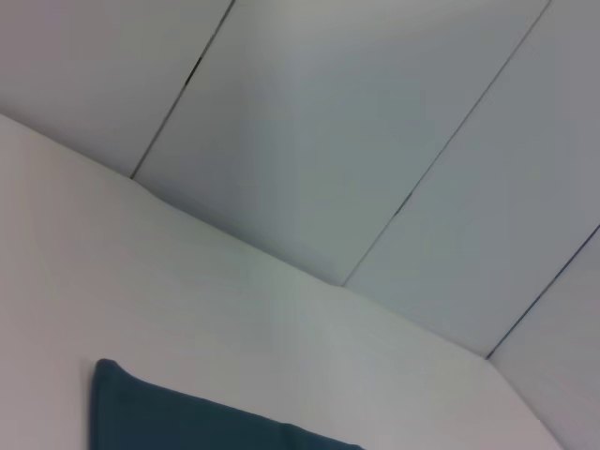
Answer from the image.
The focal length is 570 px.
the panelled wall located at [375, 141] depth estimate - 869 mm
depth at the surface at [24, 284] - 470 mm
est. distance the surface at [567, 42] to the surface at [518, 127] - 141 mm
